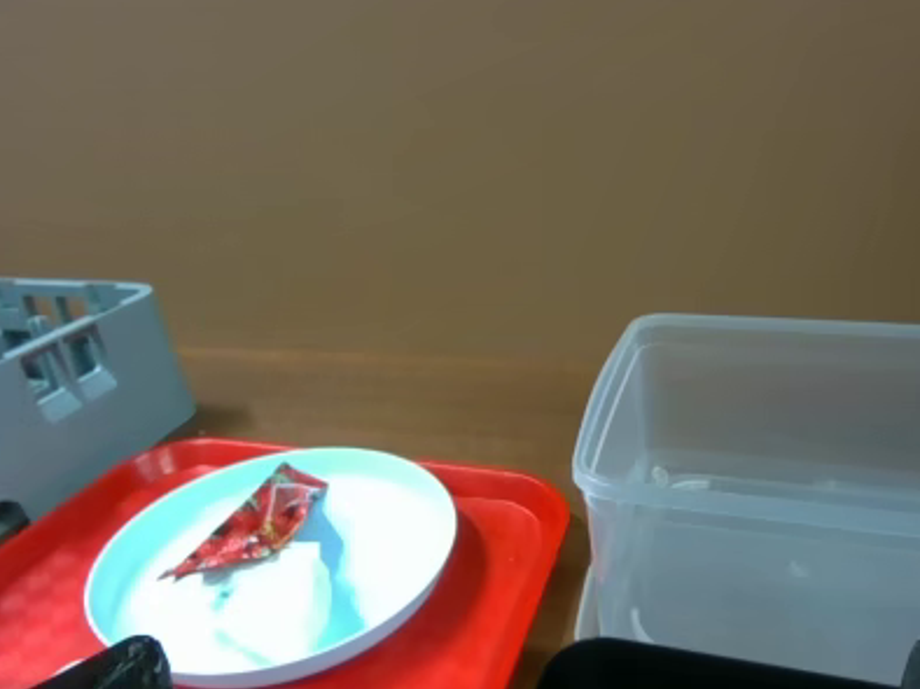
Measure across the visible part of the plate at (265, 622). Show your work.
True span ~ 17.8 cm
Edges: (93, 629), (454, 509)
Span in pixels = sqrt((454 - 93)**2 + (629 - 509)**2) = 380 px
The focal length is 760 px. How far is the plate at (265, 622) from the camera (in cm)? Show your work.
Distance = focal length * true span / span in pixels = 760 * 17.8 / 380 = 35.6 cm
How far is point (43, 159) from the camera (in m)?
0.663
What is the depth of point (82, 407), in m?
0.482
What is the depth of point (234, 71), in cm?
59.0
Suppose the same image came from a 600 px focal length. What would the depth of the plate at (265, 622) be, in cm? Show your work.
Distance = focal length * true span / span in pixels = 600 * 17.8 / 380 = 28.1 cm
